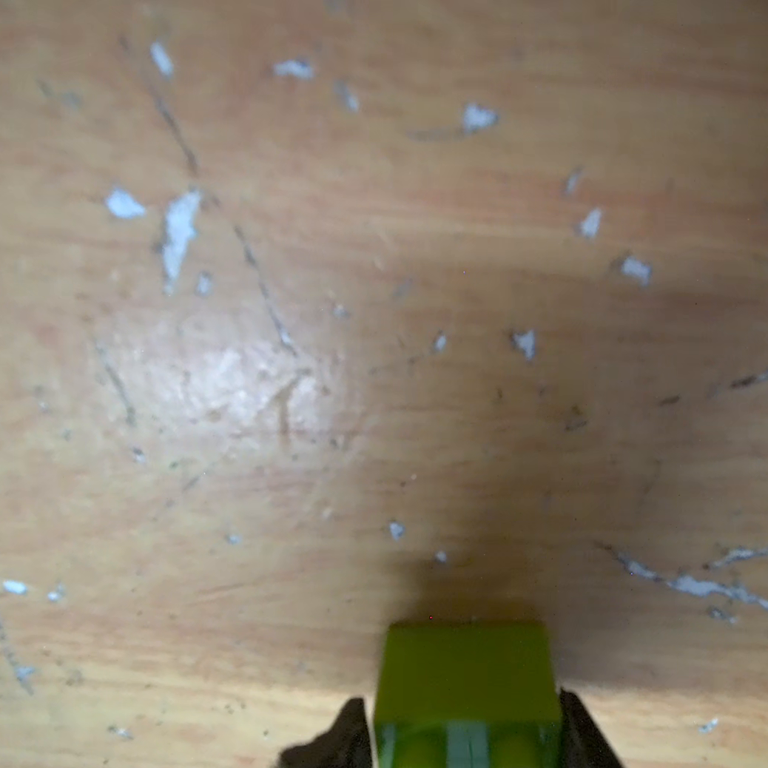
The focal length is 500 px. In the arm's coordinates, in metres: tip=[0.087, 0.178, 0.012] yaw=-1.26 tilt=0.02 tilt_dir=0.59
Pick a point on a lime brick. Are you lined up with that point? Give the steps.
Lime brick: pixel (465, 668)
Spot straight below the gripper: (451, 723)
Offset right in the image ≈ 0.002 m
Offset up in the image ≈ 0.013 m
Image right, in the arm's axes = (cos(yaw), sin(yaw)) = (cos(-1.26), sin(-1.26)) = (0.306, -0.952)
Image up, in the arm's axes = (-sin(yaw), cos(yaw)) = (0.952, 0.306)
Move = offset right · image right + offset up · image up = 0.002 · (0.306, -0.952) + 0.013 · (0.952, 0.306) = (0.013, 0.002) m
Goal = tip + move = (0.087, 0.178) + (0.013, 0.002) = (0.100, 0.180) m
Distance to move = √(0.013² + 0.002²) = 0.013 m
Lined up (within 0.02 m)? 0.013 < 0.02, so yes
